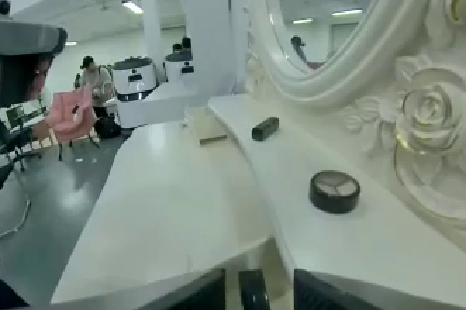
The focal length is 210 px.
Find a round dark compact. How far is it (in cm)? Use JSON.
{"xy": [334, 189], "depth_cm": 19.4}
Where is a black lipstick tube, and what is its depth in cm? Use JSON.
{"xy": [266, 128], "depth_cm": 34.1}
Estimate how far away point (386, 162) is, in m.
0.204
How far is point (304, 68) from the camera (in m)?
0.376
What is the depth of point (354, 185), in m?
0.198
